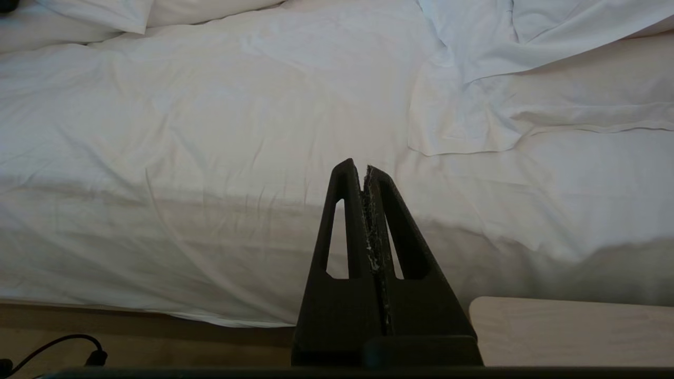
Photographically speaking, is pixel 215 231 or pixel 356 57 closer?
pixel 215 231

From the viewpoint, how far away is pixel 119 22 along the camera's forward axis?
0.573m

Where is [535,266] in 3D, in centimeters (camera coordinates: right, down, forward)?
(19.7, 7.6, 33.5)

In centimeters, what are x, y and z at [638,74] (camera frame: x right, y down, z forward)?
(31.2, -11.9, 34.8)

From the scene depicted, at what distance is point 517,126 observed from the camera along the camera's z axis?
0.367 metres

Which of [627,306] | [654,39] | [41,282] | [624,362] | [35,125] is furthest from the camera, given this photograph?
[41,282]

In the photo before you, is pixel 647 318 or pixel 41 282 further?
pixel 41 282

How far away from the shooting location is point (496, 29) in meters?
0.402

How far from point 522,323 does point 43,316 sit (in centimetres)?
99.9

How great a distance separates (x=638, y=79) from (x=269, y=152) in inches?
15.51

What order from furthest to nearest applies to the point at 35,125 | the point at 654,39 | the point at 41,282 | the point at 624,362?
the point at 41,282, the point at 35,125, the point at 654,39, the point at 624,362

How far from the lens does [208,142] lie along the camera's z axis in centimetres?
38.6

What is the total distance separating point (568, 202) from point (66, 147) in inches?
21.31

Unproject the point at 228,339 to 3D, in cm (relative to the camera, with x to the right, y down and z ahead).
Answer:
(-24.0, 33.0, 75.4)

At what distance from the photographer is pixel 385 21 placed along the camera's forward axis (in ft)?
2.211

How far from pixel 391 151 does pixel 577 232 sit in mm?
196

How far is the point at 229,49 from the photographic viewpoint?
57.2cm

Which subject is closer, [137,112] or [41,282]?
[137,112]

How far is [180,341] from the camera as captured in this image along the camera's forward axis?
754mm

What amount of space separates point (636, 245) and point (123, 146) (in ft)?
1.753

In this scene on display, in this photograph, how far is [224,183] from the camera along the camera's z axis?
1.175 feet

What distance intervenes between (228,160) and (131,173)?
0.104 metres

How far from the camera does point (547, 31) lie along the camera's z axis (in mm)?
353
